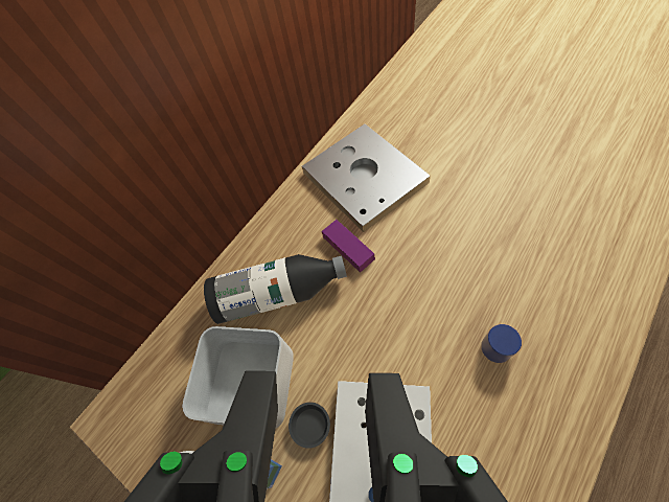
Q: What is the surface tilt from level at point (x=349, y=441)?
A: Around 0°
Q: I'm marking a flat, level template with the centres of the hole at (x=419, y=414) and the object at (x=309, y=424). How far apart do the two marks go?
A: Around 5.1 inches
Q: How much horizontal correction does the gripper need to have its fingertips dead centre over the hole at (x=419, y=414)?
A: Around 2.6 inches
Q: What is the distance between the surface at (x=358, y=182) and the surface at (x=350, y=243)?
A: Around 4.4 inches
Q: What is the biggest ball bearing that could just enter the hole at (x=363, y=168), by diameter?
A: Around 1.8 inches
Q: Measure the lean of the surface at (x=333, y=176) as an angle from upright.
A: Around 90°
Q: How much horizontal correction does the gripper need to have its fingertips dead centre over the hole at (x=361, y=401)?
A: Around 1.6 inches
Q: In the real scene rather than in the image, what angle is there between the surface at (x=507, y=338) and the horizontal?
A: Around 0°
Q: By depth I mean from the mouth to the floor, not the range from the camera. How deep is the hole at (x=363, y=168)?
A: Around 0.6 inches
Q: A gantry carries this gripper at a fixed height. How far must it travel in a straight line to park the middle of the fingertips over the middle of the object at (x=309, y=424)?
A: Around 2.8 inches
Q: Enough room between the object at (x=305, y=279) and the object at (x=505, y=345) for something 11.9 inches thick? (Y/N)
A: N
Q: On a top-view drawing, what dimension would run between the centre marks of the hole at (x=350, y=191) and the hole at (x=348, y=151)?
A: Around 3.3 inches
